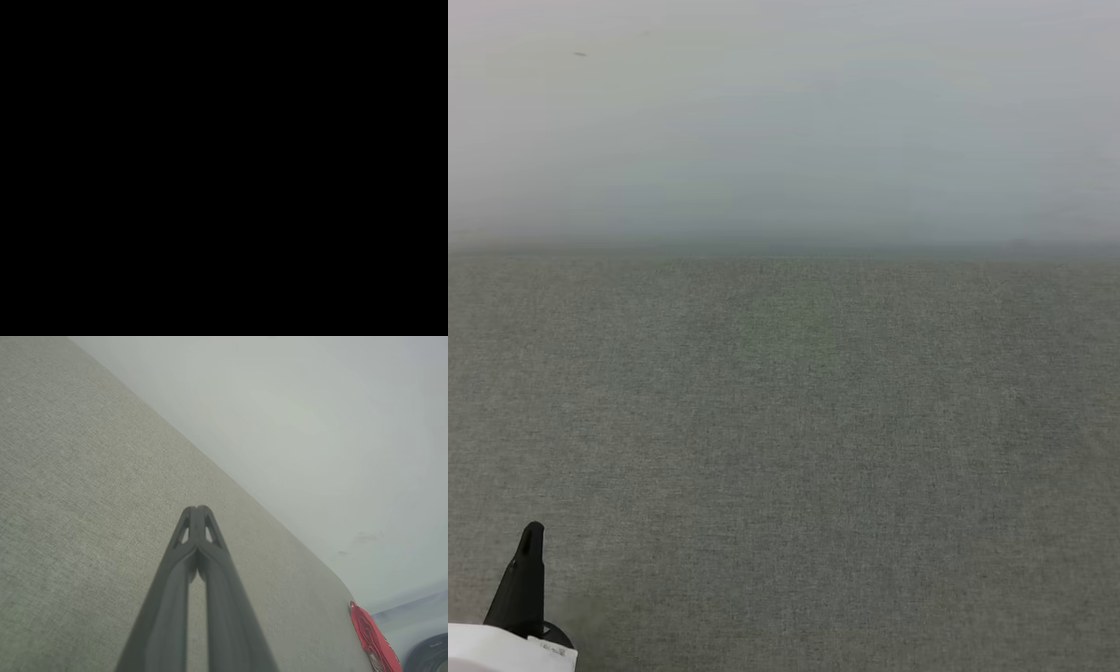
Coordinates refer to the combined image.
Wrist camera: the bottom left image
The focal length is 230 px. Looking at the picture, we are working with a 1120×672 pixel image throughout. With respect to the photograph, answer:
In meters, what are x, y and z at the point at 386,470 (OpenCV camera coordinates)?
(0.480, -0.099, 0.696)

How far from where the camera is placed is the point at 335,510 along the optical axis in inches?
30.91

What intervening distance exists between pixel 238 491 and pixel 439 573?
1.04 m

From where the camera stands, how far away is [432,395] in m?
0.57

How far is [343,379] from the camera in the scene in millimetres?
552

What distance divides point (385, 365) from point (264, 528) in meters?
0.48

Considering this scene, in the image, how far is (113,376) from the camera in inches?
14.94

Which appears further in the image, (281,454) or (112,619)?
(281,454)

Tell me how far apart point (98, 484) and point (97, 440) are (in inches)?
2.58

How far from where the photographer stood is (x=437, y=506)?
771 mm

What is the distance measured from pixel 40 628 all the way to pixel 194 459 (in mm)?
325

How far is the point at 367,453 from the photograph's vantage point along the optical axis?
0.66 m

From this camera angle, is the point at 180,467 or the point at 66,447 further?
the point at 180,467

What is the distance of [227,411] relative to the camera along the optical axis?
0.59 meters

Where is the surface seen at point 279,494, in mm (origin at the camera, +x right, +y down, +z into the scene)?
(176, -31, 747)

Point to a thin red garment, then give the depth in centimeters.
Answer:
(371, 637), 50.7 centimeters

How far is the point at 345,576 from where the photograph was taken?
3.247 feet

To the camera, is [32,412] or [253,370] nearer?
[32,412]
